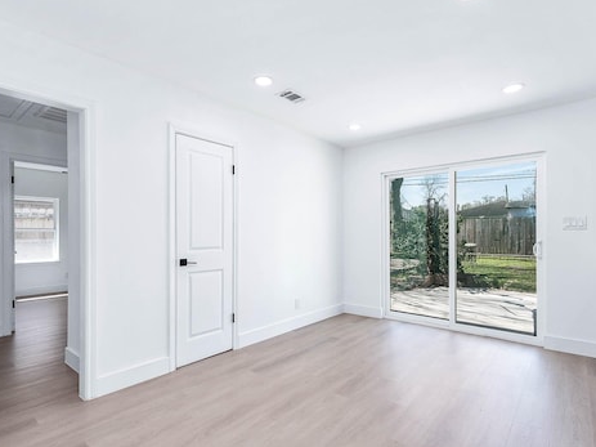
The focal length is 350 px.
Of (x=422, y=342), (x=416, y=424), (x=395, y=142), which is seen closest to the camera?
(x=416, y=424)

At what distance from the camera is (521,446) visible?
200 cm

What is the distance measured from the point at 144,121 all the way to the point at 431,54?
7.77 ft

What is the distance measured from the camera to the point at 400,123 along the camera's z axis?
436 cm

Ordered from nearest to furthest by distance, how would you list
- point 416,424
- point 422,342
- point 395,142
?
point 416,424 → point 422,342 → point 395,142

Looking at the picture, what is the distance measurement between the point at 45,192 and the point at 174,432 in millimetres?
7552

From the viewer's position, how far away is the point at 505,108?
3.89 meters

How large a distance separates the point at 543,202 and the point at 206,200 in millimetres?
3565

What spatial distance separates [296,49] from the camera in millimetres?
2690

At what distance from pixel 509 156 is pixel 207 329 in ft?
12.5

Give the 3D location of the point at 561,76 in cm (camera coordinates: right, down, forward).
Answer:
(225, -125, 312)

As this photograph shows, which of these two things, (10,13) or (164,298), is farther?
(164,298)

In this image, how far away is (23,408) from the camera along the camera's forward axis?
7.95 ft

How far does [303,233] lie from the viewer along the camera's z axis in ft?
15.4

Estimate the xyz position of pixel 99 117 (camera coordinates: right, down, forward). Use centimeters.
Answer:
(-153, -81, 275)

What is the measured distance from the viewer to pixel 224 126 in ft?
12.2

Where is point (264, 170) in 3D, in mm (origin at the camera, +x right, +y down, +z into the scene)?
(-396, -611, 4182)

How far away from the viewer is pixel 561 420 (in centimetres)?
228

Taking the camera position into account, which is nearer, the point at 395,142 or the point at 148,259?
the point at 148,259

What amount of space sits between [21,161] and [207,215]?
294 cm

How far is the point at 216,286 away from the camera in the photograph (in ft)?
11.7

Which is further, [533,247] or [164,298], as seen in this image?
[533,247]

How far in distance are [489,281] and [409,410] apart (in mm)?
2493
